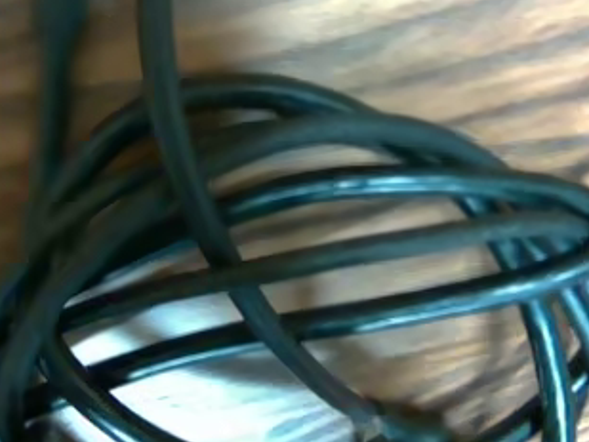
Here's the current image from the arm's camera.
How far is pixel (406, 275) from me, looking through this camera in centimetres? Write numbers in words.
eleven centimetres
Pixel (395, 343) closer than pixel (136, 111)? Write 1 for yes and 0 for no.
0
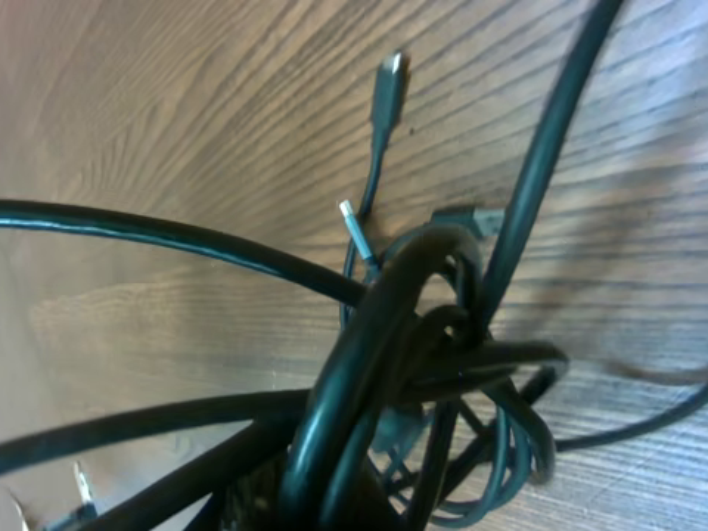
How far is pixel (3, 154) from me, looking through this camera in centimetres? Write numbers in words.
sixty-four centimetres
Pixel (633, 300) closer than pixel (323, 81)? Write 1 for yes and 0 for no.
1
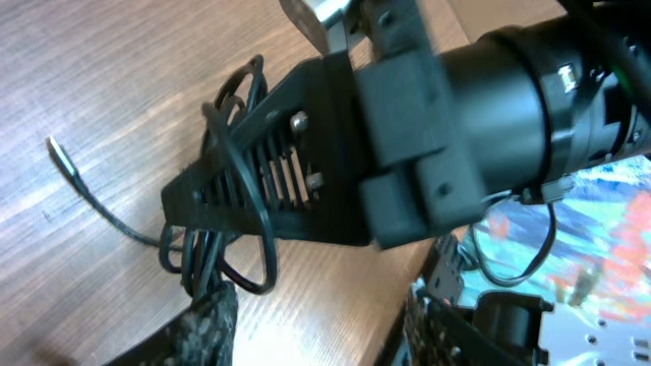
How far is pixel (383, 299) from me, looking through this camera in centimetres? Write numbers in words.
forty-two centimetres
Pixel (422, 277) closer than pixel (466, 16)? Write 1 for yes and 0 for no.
1
